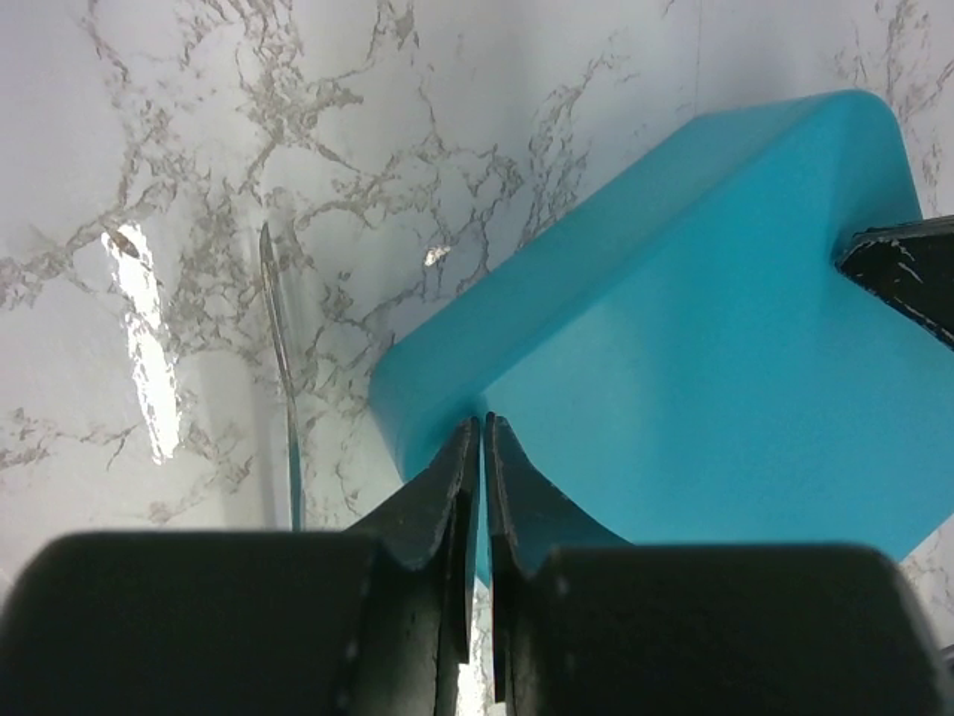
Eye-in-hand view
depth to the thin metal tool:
18.7 centimetres.
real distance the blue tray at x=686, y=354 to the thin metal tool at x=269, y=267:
13.3 centimetres.
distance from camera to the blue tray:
17.3 centimetres.
